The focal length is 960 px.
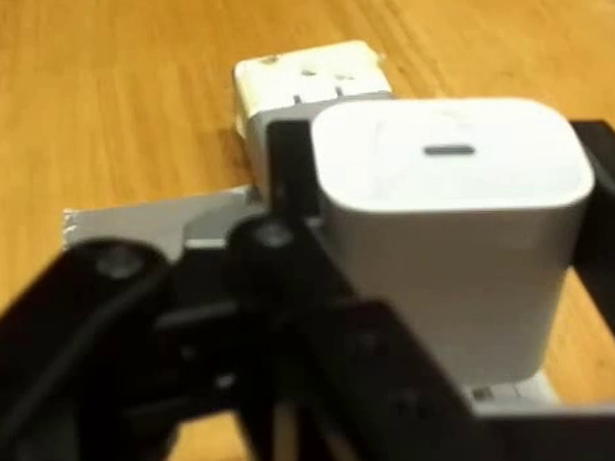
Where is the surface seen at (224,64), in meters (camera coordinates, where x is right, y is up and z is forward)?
(-0.030, 0.061, 0.346)

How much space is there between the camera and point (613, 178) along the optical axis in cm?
15.2

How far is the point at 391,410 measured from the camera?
90 millimetres

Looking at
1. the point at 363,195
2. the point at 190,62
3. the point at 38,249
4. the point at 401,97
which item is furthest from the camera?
the point at 190,62

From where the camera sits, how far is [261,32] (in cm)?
36.1

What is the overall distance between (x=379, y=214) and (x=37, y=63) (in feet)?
0.818

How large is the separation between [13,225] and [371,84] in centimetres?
11.5

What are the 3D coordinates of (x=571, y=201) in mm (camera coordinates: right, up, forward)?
(39, 5, 143)

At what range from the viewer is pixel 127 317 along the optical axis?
0.106 m

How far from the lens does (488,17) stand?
357 millimetres

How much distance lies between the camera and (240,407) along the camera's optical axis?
0.416 ft

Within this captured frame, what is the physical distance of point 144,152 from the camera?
30.9 cm

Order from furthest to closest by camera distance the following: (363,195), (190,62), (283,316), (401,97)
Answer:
(190,62) > (401,97) > (363,195) > (283,316)

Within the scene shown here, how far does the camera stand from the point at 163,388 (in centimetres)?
11.9

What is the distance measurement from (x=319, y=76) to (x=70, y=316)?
19.0 centimetres

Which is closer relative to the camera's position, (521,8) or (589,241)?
(589,241)

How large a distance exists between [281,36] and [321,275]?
0.253 metres

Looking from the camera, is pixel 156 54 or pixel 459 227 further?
pixel 156 54

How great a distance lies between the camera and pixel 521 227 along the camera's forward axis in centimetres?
14.4

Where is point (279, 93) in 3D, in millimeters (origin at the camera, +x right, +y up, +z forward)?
(-8, 40, 280)
